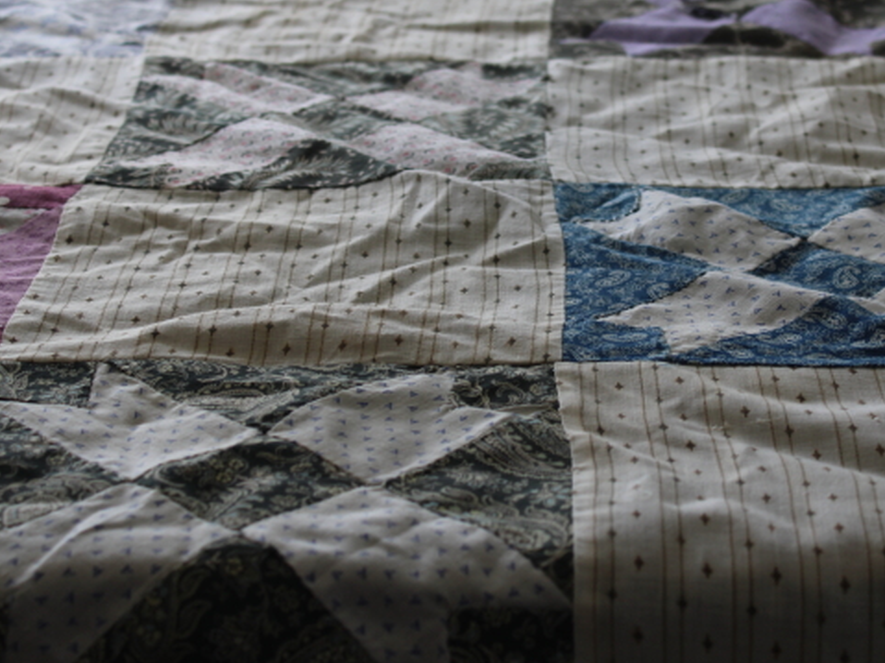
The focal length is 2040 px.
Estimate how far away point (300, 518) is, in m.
0.69
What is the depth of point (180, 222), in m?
0.86
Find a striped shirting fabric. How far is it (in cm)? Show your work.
Position in the image: (302, 274)
Edge pixels: (30, 290), (562, 268)
Span in the image = √((562 − 30)² + (290 − 268)²) = 532 px
True span ≈ 21.5 cm
Distance from the camera = focal length × true span ÷ span in the image = 2040 × 21.5 ÷ 532 = 82.4 cm
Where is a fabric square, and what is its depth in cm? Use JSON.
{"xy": [823, 279], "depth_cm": 82.5}
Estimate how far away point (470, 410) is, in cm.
74.6
